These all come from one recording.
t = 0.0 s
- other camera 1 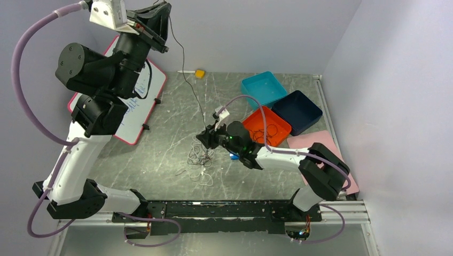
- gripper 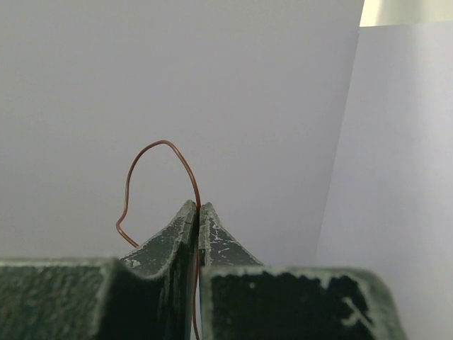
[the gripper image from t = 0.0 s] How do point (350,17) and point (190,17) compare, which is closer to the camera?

point (190,17)

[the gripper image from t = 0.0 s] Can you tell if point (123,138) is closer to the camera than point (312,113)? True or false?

true

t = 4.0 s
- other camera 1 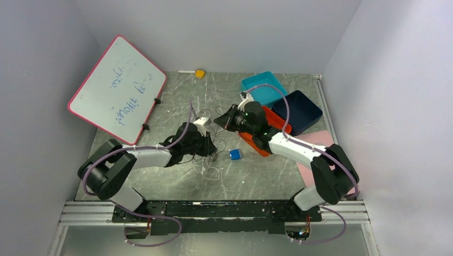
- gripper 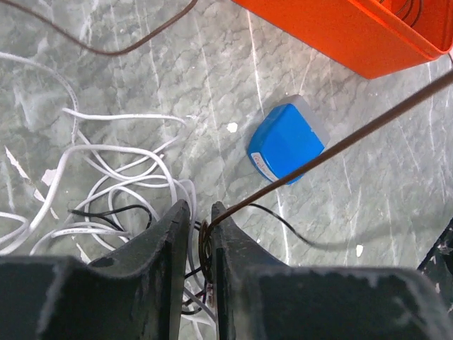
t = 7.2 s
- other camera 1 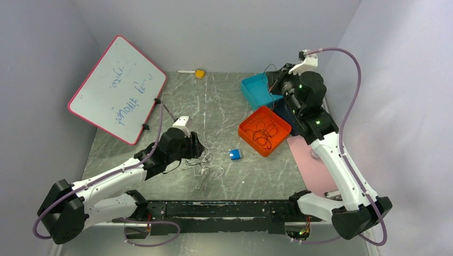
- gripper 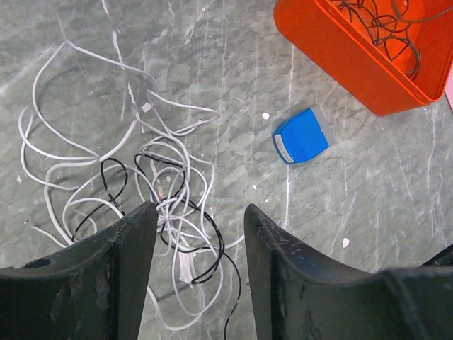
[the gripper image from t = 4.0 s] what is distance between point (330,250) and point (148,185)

15.8 centimetres

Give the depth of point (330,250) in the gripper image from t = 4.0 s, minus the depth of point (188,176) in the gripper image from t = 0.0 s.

-45.3 centimetres

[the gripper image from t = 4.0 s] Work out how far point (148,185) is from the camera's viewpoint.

17.4 centimetres

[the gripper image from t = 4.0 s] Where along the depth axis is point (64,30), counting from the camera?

15.3 centimetres

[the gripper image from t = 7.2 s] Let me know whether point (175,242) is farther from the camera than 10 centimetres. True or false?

true

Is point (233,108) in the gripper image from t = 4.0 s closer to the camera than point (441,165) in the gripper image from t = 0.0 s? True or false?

true

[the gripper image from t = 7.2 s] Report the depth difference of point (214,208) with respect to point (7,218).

6.7 centimetres

